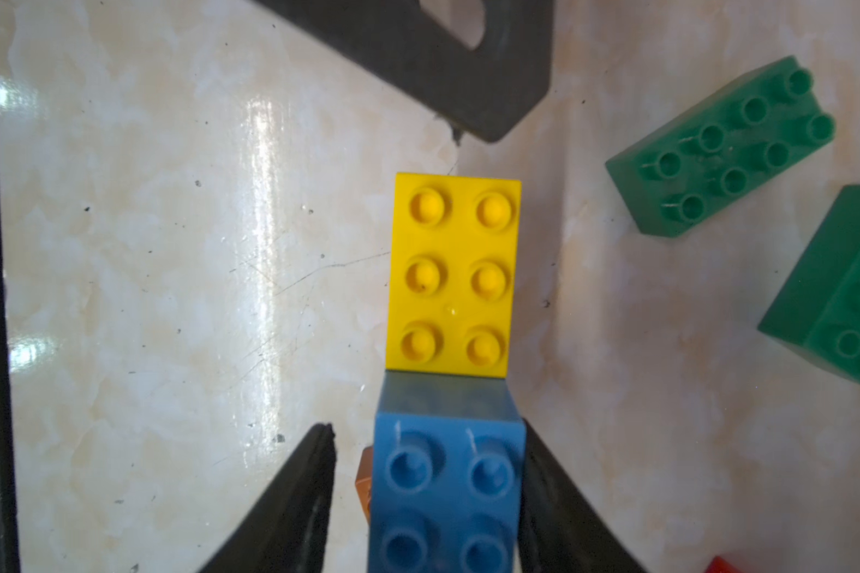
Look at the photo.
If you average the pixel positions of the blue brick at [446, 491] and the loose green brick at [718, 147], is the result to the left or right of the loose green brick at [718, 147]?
Left
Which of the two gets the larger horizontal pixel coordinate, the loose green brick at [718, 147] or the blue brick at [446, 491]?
The loose green brick
